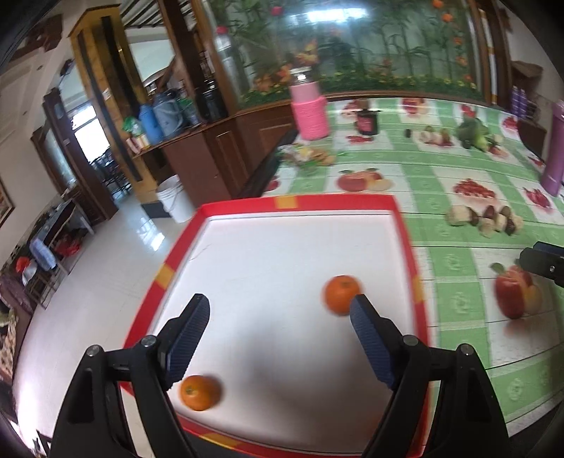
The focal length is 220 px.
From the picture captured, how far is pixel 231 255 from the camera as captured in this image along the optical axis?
0.251 metres

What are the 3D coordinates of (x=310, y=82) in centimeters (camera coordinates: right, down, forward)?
(6.9, -35.0, 39.7)

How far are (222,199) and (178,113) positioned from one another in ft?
2.495

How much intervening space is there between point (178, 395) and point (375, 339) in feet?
0.575

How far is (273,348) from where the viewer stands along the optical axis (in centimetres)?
16.3

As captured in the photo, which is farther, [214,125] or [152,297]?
[214,125]

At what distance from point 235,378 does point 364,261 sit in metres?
0.162

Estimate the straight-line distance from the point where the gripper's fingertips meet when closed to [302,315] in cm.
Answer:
6.3

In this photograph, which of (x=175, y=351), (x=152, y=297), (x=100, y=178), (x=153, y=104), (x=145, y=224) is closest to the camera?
(x=175, y=351)

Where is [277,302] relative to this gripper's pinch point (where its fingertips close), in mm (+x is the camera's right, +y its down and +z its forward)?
(-2, 24, 65)

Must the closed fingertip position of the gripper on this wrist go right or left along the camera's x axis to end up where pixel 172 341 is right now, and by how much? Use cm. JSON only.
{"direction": "left", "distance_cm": 4.2}

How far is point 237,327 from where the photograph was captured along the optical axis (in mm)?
184

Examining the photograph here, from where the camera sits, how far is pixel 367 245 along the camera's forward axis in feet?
0.722

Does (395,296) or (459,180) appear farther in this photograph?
(459,180)

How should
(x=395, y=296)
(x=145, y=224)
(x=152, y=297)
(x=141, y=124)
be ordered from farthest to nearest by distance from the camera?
(x=145, y=224) > (x=141, y=124) > (x=152, y=297) > (x=395, y=296)

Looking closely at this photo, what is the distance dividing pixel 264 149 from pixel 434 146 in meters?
1.233

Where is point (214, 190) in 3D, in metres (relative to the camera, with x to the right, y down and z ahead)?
(-0.504, -0.370, 1.594)

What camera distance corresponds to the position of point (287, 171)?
400mm

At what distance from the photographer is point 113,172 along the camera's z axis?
2.992m

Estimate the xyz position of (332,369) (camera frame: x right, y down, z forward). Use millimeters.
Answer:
(40, 100, 141)

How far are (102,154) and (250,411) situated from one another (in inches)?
177.68

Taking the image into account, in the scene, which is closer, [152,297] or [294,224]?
[152,297]

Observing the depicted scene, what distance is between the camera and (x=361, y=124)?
0.444 meters

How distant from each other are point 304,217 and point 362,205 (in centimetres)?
7.5

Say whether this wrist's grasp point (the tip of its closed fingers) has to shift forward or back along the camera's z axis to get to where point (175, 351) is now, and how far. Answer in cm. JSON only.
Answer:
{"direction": "back", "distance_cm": 6.1}

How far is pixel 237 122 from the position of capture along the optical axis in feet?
4.278

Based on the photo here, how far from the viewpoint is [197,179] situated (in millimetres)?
1547
